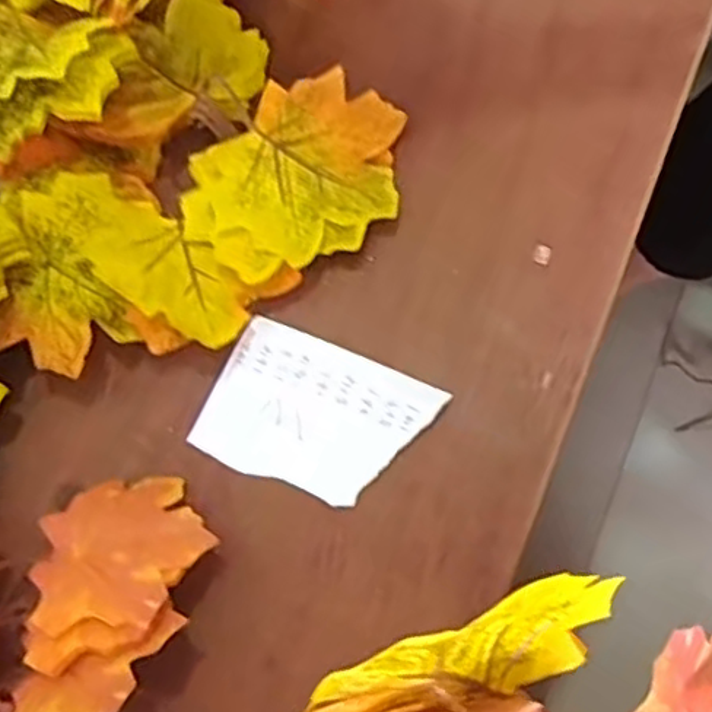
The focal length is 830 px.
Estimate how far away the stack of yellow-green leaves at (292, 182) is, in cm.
38.0
